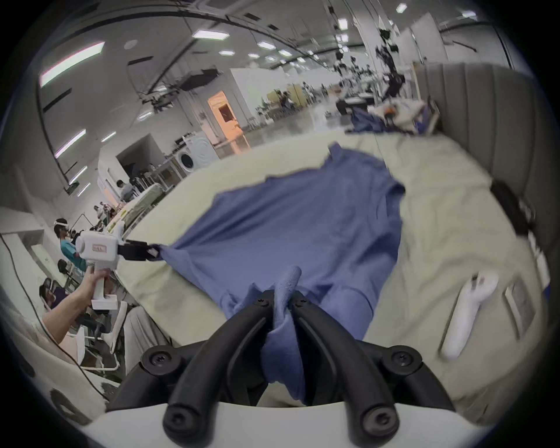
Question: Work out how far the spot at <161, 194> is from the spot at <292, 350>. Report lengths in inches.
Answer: 91.7

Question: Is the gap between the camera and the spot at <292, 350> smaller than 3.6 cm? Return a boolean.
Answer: False

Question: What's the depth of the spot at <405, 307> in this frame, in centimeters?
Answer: 16.1

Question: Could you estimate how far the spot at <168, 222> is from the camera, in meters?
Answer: 0.699

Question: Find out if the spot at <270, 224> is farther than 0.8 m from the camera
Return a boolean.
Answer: False

